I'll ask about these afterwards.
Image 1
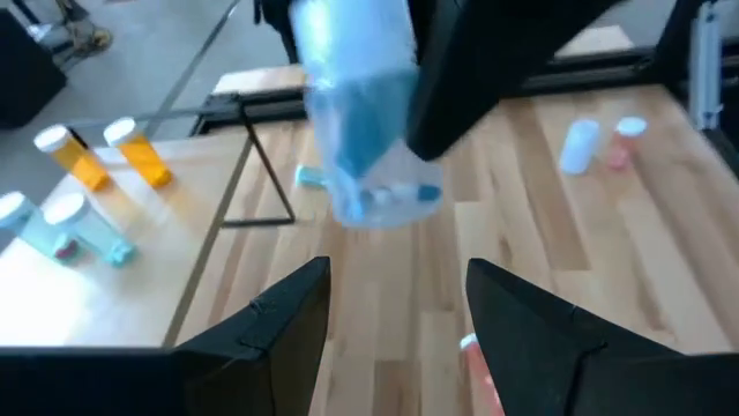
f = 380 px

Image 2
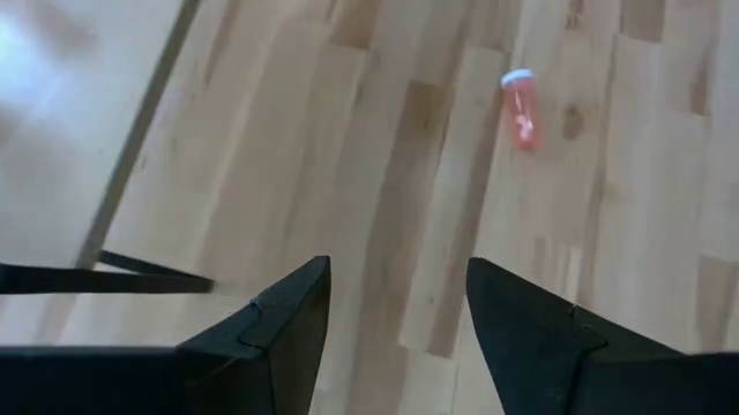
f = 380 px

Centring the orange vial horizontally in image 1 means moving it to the right.
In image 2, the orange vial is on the right.
